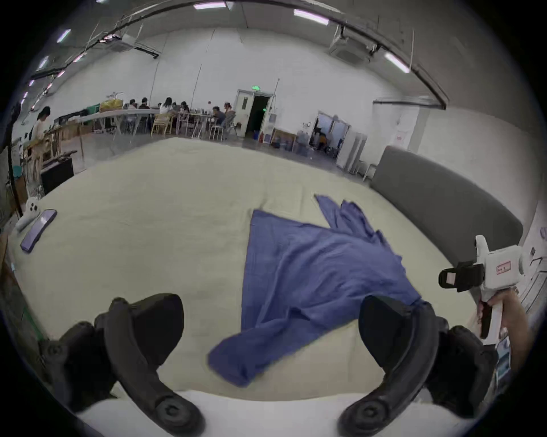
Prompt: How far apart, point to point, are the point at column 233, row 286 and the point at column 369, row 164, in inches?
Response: 356.2

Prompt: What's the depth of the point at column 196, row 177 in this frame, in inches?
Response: 20.7

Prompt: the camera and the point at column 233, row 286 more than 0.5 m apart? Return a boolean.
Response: False

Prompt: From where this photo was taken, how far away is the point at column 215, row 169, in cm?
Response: 63.5

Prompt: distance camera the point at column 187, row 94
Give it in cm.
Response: 508.0

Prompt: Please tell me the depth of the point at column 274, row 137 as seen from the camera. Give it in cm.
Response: 608.4

